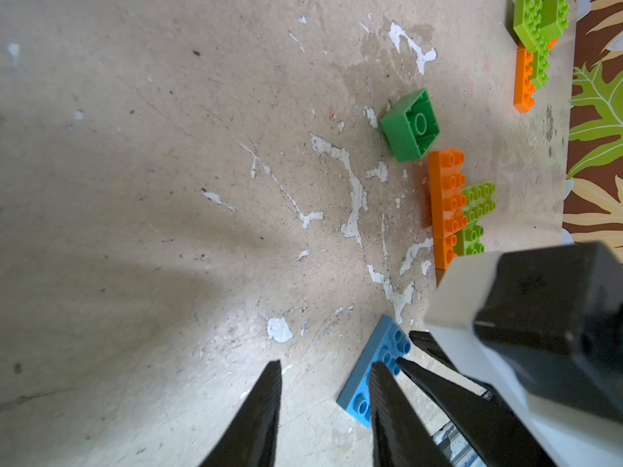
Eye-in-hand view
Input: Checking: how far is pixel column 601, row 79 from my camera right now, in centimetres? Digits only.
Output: 51.9
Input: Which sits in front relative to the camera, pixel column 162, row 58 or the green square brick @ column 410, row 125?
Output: pixel column 162, row 58
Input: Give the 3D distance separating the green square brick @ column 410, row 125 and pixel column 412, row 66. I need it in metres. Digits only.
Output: 0.061
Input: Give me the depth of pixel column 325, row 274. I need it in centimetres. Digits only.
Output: 15.8
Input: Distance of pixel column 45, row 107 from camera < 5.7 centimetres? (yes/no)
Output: No.
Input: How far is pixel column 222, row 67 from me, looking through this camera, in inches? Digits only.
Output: 4.6
